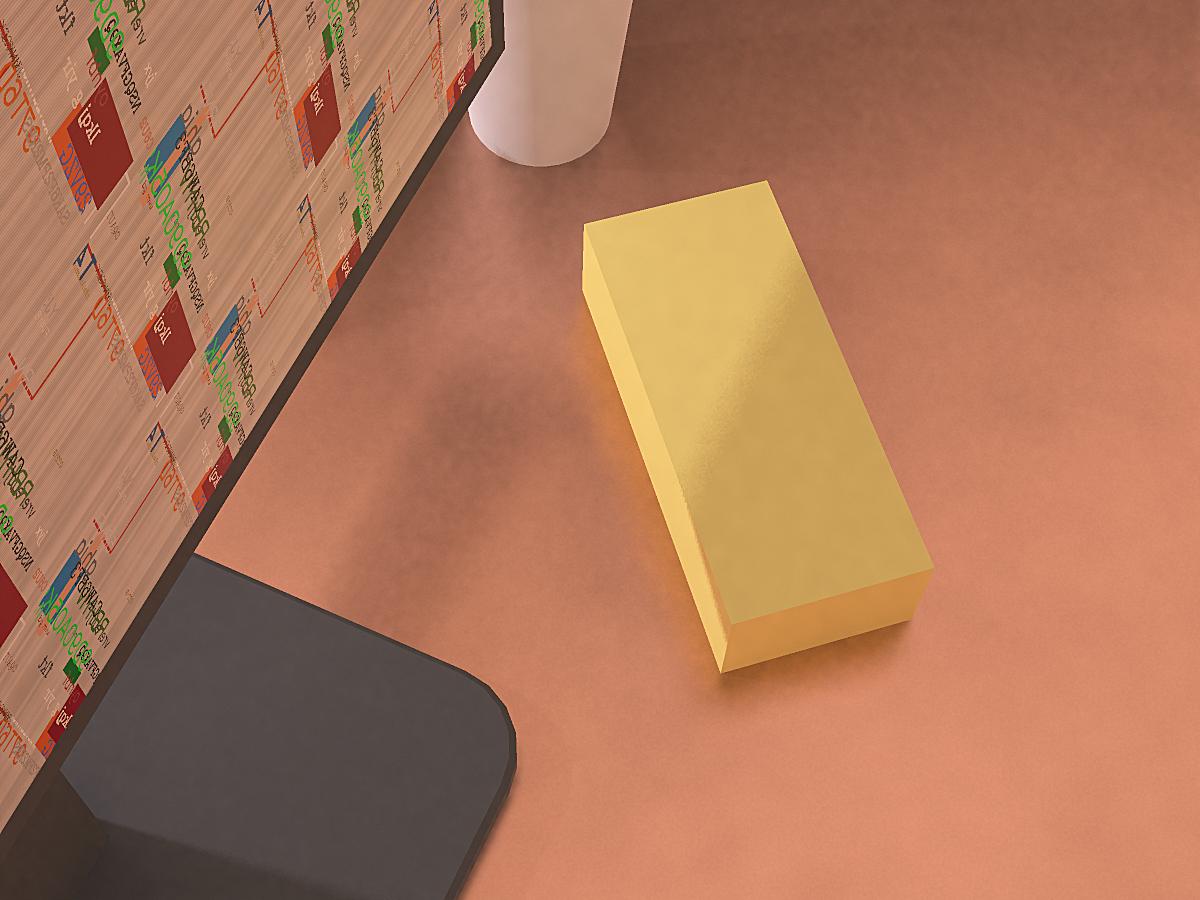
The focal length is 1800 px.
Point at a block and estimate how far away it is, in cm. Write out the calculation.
Pixel: (751, 427)
Endpoints: (676, 202), (834, 640)
Apparent span = √((834 − 676)² + (640 − 202)²) = 466 px
True span ≈ 14.2 cm
Distance = focal length × true span ÷ apparent span = 1800 × 14.2 ÷ 466 = 54.8 cm
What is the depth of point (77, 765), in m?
0.489
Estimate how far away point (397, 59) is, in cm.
43.3
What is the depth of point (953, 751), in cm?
50.7
